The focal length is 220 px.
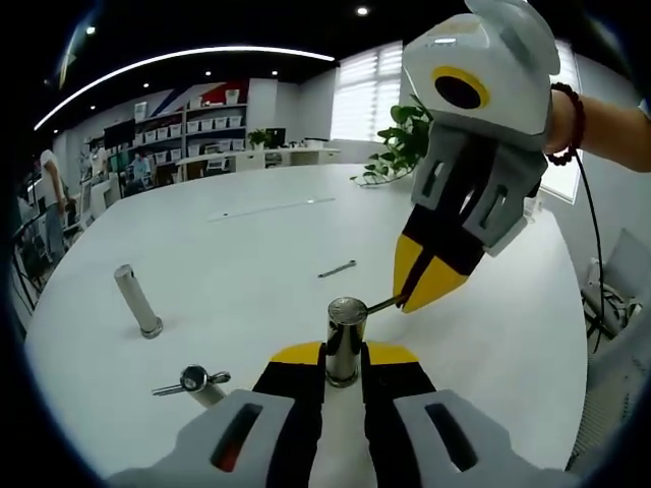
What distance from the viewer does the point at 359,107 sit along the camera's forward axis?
10.462 ft

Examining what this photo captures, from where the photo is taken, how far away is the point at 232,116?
3807 mm

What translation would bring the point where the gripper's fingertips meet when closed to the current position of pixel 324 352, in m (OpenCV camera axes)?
(-0.010, -0.007, -0.018)

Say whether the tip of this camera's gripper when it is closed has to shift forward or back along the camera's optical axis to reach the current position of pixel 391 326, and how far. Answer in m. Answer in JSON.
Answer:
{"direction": "forward", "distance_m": 0.058}

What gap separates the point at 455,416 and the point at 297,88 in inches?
241.48

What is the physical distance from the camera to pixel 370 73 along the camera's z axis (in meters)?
2.730

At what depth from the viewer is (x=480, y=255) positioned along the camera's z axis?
10.1cm

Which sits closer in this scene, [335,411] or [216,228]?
[335,411]

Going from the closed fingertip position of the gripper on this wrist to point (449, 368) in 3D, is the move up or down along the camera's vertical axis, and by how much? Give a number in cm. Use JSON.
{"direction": "down", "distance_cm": 3.5}

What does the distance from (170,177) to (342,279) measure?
519.8 centimetres

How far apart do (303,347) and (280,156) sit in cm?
450.5

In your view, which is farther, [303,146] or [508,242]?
[303,146]

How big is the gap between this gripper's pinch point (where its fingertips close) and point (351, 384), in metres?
0.035

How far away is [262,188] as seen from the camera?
572 mm

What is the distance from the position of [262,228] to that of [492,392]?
0.363 m

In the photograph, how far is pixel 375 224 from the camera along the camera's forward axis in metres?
0.380

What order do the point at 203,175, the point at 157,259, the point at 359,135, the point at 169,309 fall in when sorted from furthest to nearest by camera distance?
the point at 203,175, the point at 359,135, the point at 157,259, the point at 169,309

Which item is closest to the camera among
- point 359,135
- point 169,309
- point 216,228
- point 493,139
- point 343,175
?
point 493,139

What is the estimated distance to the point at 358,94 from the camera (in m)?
3.105

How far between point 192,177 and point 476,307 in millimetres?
4940

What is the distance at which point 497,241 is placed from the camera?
0.090m

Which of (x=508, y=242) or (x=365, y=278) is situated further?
(x=365, y=278)

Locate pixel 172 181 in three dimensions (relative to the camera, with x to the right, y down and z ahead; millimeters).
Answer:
(-3687, -1471, 3536)

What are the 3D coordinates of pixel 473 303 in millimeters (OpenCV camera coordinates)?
(149, 62, 200)

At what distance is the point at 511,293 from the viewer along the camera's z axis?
0.214 metres

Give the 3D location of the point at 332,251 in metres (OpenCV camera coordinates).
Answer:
(-0.009, 0.005, 0.283)

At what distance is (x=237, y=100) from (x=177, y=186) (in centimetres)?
474.2
